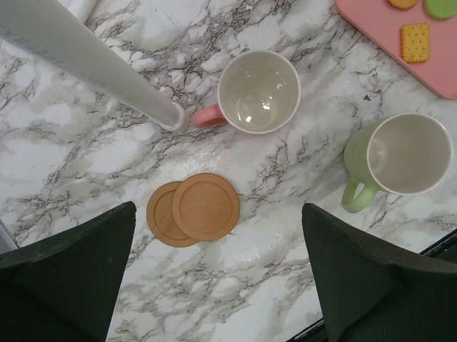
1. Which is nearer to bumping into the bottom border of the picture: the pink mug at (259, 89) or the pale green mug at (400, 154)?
the pale green mug
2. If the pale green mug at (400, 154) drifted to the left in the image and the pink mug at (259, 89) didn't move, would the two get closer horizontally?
yes
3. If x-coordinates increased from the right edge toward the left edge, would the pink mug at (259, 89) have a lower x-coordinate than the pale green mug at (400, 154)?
no
